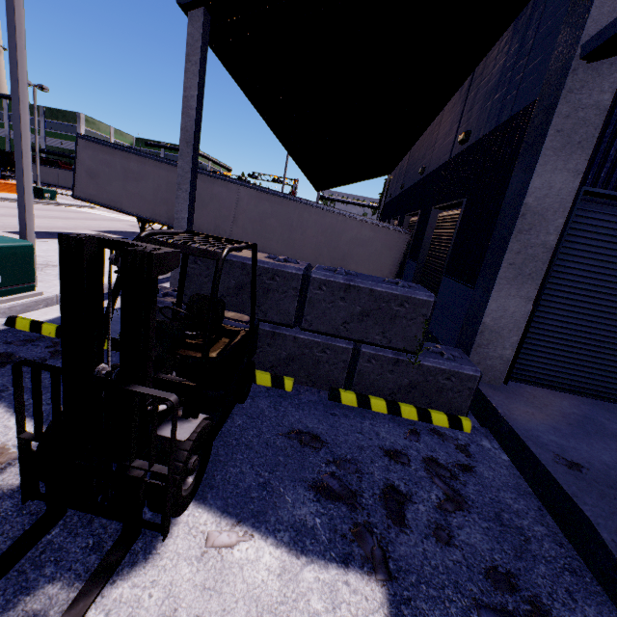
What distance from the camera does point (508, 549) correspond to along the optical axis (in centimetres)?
289

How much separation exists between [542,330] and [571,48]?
14.2ft

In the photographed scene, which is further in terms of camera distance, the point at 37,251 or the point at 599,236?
the point at 37,251

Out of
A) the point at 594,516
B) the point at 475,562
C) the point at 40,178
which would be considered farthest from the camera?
the point at 40,178

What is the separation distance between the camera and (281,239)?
1371 centimetres

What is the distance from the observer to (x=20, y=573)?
80.6 inches

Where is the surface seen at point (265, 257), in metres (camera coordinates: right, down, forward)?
(-0.71, -0.84, 5.10)

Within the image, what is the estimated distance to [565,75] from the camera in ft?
14.6

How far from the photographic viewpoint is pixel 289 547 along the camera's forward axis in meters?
2.54

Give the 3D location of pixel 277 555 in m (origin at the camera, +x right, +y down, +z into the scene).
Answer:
(-0.25, 1.97, 2.45)

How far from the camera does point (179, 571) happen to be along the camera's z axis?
7.30 feet

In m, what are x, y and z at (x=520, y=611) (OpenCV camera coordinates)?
(1.64, 2.35, 2.39)

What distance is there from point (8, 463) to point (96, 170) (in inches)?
595

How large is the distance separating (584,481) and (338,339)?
10.9 feet

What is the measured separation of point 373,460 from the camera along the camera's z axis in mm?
3701

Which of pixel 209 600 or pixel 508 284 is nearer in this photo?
pixel 209 600

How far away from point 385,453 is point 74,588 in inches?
122

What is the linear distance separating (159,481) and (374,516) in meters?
1.99

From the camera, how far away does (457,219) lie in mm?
8758

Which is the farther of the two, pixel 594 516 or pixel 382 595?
pixel 594 516

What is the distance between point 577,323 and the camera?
555 centimetres

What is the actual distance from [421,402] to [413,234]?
30.9 feet

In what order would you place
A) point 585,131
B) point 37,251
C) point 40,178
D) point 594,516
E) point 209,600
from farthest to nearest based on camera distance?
point 40,178, point 37,251, point 585,131, point 594,516, point 209,600
